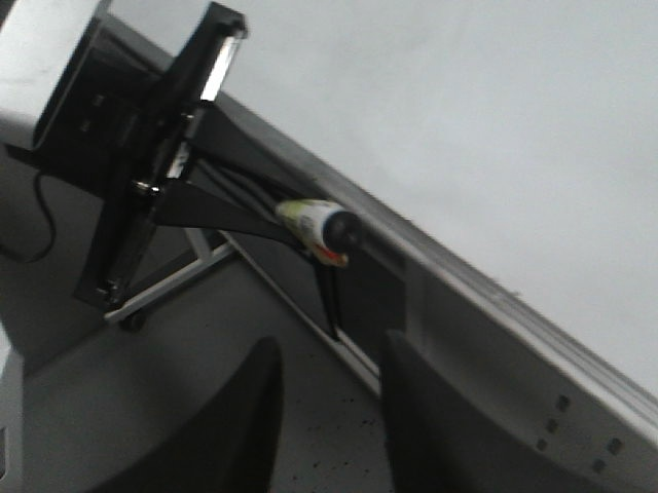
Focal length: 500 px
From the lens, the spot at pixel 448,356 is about 43.9 centimeters away.
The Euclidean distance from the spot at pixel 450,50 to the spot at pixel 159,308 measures 125.5 centimeters.
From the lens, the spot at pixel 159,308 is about 139.9 centimeters away.
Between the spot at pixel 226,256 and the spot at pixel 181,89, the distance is 126.4 centimeters.
